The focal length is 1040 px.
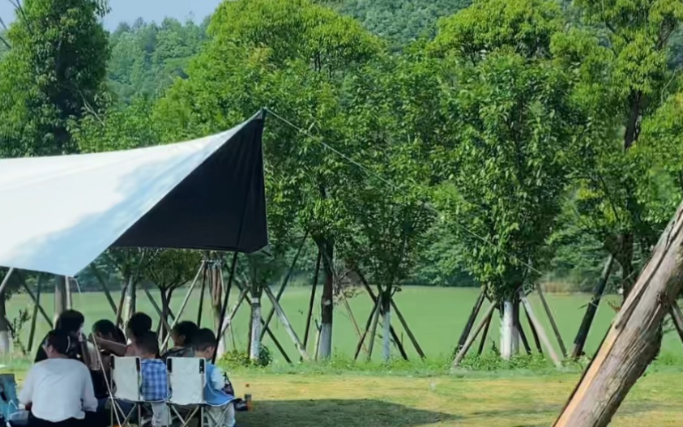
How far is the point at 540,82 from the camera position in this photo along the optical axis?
13.9 meters

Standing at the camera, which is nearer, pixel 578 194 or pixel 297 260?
pixel 578 194

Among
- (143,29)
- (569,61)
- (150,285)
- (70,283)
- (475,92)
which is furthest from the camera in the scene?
(143,29)

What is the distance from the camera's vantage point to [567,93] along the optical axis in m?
14.4

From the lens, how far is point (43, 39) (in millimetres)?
19124

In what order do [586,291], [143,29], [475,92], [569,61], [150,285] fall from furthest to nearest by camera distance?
[143,29] → [586,291] → [150,285] → [569,61] → [475,92]

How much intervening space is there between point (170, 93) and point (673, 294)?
17.2m

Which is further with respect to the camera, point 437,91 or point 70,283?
point 437,91

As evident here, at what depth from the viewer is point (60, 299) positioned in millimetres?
16879

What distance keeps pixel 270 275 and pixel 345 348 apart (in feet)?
33.8

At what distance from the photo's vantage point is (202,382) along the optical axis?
719 centimetres

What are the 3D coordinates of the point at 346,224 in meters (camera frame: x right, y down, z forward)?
(0.07, 0.17, 15.19)

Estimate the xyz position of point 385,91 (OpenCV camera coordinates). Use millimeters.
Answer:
(701, -1965, 16668)

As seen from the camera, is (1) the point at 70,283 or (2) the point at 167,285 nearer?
(1) the point at 70,283

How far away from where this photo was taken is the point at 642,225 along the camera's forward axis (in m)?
15.0

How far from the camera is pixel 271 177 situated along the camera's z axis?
15.0m

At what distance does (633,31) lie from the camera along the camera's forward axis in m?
16.6

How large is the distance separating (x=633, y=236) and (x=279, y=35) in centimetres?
792

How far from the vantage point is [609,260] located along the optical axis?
16515 mm

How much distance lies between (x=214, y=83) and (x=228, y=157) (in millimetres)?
8503

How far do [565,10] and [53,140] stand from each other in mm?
11498

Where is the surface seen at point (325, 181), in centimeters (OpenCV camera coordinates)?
(-24, -46, 1515)

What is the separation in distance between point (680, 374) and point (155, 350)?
250 inches
